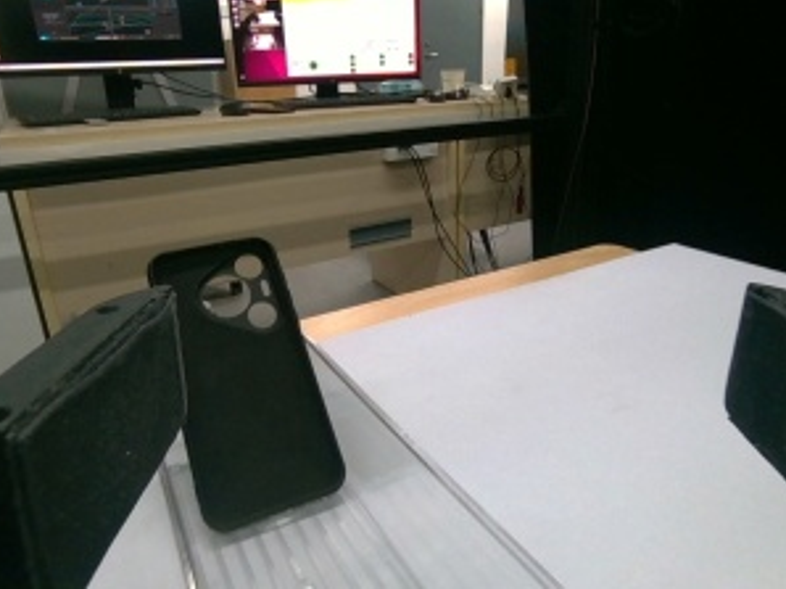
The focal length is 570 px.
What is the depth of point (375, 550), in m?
0.284
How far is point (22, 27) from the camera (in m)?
1.497
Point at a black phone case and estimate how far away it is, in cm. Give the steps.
Position in the image: (259, 437)
Edge pixels: (199, 249), (279, 511)
Span in the image = √((279 - 199)² + (511 - 249)²) = 274 px
Real span ≈ 16.5 cm
Depth = focal length × real span / span in the image = 570 × 16.5 / 274 = 34.3 cm
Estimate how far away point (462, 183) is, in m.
1.859
